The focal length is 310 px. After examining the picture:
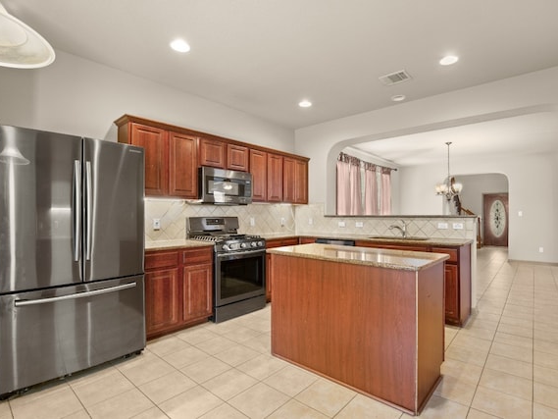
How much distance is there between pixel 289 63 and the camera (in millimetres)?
3261

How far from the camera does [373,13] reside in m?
2.42

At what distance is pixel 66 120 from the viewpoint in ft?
10.2

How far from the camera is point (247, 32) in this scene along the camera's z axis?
8.97ft

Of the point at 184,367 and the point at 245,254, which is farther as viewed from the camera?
the point at 245,254

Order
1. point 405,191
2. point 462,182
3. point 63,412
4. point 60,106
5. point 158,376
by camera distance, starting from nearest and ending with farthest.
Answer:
1. point 63,412
2. point 158,376
3. point 60,106
4. point 405,191
5. point 462,182

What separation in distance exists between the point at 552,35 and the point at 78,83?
447cm

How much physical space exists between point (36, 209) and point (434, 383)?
3.11 meters

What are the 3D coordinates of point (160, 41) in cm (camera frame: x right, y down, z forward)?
(-108, -153, 289)

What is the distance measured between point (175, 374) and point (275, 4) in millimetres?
2968

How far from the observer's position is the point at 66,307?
242cm

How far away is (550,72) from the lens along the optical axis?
10.6ft

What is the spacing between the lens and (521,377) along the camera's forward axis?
2.30m

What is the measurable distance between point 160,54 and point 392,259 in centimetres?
288

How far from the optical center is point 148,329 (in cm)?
312

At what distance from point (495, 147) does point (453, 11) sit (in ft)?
19.6

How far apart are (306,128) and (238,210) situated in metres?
2.08

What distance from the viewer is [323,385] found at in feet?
7.45

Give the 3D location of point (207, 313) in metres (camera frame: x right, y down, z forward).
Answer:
(-0.81, 1.18, 3.58)

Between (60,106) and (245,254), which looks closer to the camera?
(60,106)

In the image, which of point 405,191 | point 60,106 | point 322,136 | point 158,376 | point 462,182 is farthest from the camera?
point 462,182

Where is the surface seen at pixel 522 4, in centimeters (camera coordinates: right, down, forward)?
(184, -155, 227)

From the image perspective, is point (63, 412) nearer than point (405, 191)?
Yes
